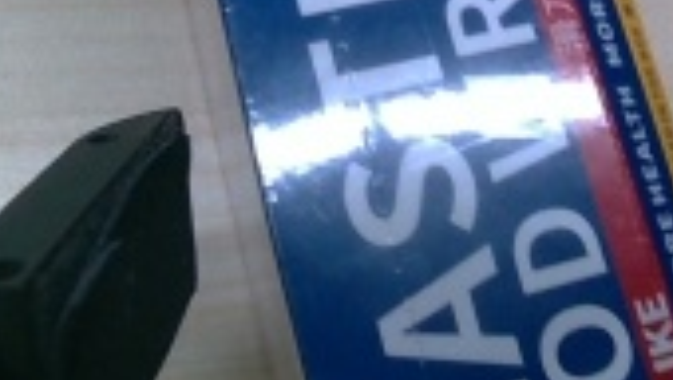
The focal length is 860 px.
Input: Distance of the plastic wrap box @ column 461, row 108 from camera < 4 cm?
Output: No.
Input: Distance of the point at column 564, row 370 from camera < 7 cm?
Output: No.
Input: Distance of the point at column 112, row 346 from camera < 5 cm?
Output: No.
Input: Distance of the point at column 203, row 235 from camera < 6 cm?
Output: No.
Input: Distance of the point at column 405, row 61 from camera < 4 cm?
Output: No.
